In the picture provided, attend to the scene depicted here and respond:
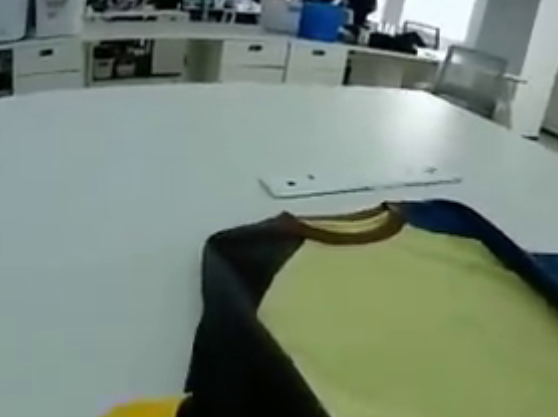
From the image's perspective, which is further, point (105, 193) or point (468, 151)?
point (468, 151)

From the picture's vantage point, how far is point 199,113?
29.63 inches

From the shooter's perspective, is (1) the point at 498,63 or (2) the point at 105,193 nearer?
(2) the point at 105,193

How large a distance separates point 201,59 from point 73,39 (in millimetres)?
961

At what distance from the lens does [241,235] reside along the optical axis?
374mm

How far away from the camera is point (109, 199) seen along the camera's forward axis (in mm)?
438

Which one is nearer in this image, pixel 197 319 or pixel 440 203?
pixel 197 319

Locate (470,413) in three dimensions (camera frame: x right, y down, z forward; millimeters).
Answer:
(108, 126, 214)

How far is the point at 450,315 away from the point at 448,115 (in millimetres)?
813

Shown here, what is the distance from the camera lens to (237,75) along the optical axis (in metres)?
2.308

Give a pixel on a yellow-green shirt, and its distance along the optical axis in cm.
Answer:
(446, 375), 24.5 cm

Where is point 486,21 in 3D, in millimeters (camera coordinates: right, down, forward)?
(2096, -2074, 3829)

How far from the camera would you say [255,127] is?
27.94 inches

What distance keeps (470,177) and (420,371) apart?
1.421 ft

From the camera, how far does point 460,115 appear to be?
101.3 cm

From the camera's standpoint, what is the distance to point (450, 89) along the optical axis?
2.840 m

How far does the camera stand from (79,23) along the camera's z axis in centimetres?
192.8

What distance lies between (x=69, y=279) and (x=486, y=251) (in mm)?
391

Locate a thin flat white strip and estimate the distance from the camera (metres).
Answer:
[356, 181], 0.537 metres
